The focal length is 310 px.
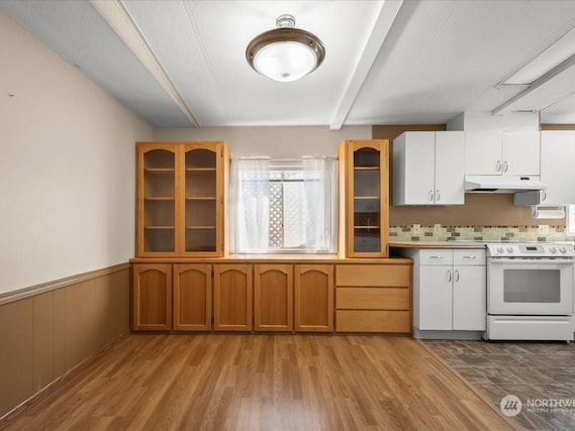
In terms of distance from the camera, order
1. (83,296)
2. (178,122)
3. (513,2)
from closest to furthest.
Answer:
(513,2), (83,296), (178,122)

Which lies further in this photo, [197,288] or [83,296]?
[197,288]

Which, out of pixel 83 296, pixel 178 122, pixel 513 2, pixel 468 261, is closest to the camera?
pixel 513 2

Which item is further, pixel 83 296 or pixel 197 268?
pixel 197 268

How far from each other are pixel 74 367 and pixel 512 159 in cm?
436

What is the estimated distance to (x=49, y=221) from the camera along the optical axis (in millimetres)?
2043

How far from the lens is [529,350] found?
278 centimetres

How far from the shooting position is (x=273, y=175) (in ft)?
12.2

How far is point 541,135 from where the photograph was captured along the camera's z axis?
10.6ft

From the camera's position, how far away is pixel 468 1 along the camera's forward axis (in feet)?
5.54

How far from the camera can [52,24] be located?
70.1 inches

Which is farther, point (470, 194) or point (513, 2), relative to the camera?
point (470, 194)

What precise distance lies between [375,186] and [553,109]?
1.95 m

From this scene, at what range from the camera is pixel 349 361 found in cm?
250

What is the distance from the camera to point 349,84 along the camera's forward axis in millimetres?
2641

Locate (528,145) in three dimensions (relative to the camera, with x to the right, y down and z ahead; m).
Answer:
(2.46, -0.71, 3.24)

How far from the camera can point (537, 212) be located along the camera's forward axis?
3.47 metres

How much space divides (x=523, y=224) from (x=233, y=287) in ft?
10.9

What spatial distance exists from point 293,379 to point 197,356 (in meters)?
0.87

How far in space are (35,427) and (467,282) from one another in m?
3.39

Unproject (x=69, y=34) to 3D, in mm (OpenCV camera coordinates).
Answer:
(-1323, -1096, 1874)

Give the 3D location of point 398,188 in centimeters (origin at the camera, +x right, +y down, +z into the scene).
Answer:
(124, -30, 351)

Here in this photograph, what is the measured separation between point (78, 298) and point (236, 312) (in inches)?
54.1
